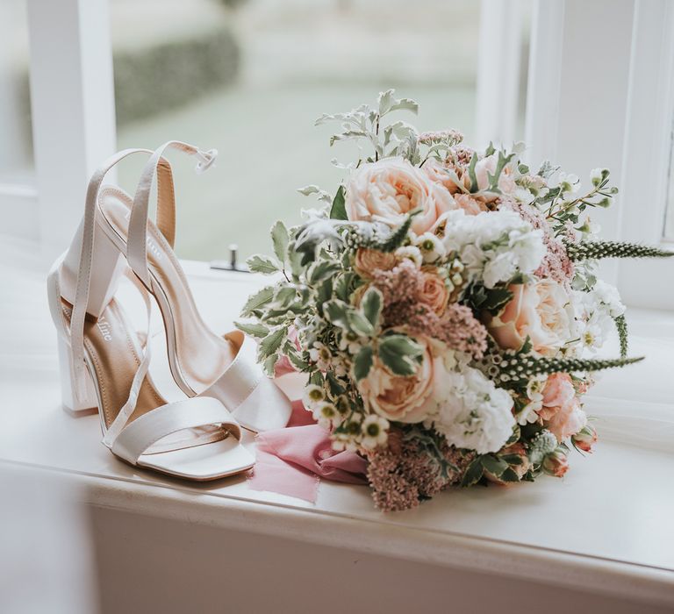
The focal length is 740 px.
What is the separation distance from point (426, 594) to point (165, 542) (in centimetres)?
33

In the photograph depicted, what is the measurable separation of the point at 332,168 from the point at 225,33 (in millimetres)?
585

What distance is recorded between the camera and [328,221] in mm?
782

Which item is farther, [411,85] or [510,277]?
[411,85]

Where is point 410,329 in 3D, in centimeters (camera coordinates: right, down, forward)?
(7, 2, 73)

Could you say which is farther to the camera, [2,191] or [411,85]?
[411,85]

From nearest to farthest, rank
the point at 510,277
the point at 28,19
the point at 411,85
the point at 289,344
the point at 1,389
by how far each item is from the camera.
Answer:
the point at 510,277 < the point at 289,344 < the point at 1,389 < the point at 28,19 < the point at 411,85

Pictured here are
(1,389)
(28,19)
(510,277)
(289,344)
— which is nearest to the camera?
(510,277)

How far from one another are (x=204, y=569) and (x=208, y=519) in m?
0.12

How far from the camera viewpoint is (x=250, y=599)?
92 centimetres

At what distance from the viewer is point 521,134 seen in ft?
4.10

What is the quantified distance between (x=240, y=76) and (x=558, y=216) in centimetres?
181

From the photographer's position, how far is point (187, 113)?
2.50 meters

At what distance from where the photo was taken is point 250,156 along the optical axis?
96.0 inches

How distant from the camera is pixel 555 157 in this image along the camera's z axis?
1.19 meters

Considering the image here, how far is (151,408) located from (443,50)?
1.61 meters

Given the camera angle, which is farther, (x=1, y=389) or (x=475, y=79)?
(x=475, y=79)

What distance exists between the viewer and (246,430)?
1.00 meters

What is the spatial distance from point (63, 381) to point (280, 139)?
152 cm

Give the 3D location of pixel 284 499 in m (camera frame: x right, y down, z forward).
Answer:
(-0.06, 0.22, 0.84)

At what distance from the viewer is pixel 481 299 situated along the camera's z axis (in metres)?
0.78

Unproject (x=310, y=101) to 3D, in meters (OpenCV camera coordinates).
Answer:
(-0.09, -0.67, 2.41)

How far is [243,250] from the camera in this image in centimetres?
246
